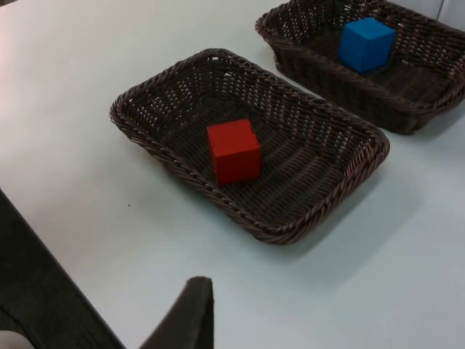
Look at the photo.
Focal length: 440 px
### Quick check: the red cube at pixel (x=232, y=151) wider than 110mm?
no

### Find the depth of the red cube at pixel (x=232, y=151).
~473mm

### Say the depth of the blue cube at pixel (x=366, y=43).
~595mm

